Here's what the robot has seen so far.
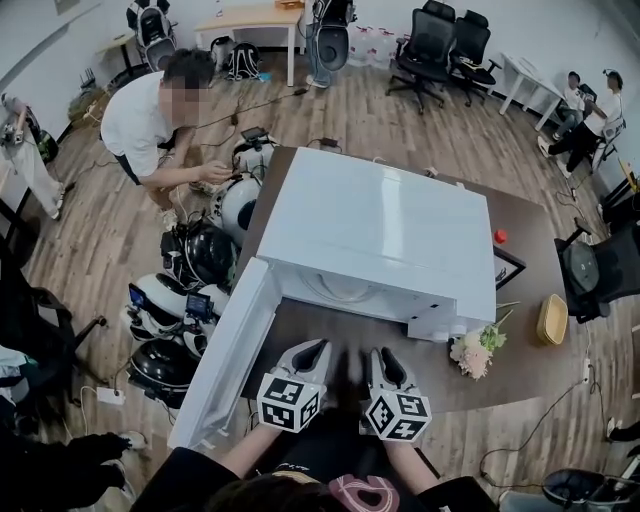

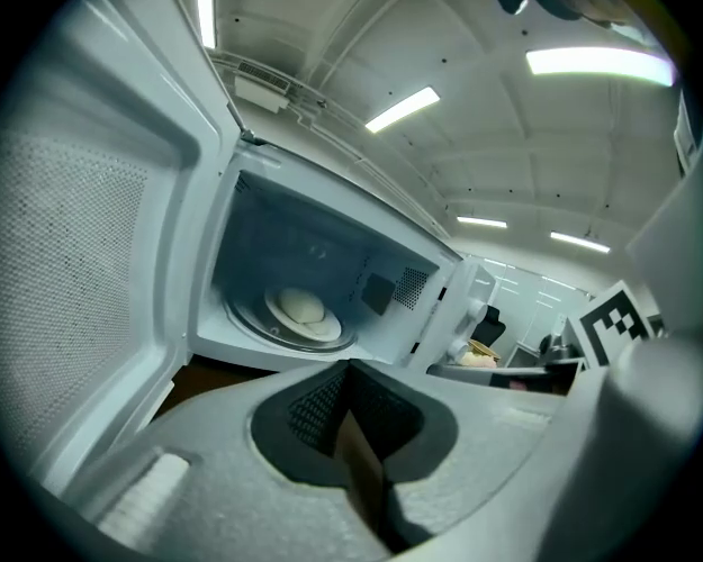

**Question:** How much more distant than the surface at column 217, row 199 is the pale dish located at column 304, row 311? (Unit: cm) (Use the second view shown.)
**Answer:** 15

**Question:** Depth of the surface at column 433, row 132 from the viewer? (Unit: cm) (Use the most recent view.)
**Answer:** 231

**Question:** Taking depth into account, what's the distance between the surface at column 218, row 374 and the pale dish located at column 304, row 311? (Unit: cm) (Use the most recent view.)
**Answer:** 15

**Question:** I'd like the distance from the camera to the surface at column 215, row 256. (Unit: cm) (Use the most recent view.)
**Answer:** 15

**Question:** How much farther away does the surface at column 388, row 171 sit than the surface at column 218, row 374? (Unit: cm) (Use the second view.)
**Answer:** 300

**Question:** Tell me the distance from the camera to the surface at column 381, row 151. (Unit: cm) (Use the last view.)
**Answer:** 292

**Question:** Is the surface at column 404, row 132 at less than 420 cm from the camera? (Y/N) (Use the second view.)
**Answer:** Y.

